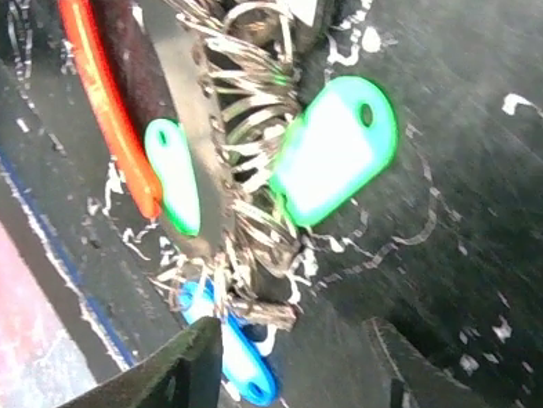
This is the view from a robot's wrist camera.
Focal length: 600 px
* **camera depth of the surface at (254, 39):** 0.144 m
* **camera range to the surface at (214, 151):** 0.162 m
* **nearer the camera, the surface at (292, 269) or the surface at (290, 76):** the surface at (290, 76)
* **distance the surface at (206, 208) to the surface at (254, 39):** 0.057 m
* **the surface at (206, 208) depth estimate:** 0.182 m
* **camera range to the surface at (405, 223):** 0.133 m
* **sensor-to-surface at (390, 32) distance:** 0.123 m
